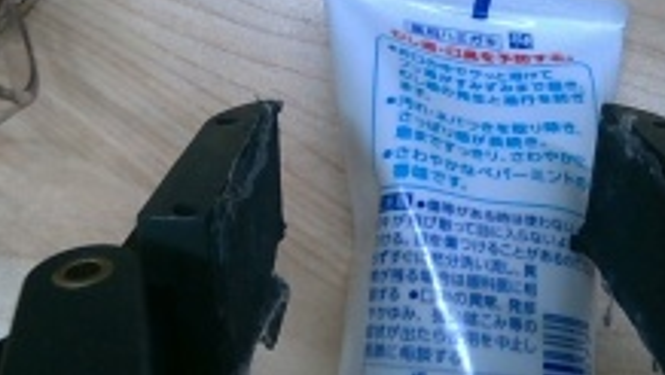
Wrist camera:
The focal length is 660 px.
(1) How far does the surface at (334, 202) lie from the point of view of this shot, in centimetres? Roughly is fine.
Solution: 13 centimetres
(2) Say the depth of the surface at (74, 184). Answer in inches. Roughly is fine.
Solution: 5 inches
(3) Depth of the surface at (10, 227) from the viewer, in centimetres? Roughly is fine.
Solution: 14 centimetres
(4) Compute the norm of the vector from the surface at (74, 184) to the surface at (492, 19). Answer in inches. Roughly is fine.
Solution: 4 inches
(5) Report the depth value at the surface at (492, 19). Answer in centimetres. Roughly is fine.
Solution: 12 centimetres
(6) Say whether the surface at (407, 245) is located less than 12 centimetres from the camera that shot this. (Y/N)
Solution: Y
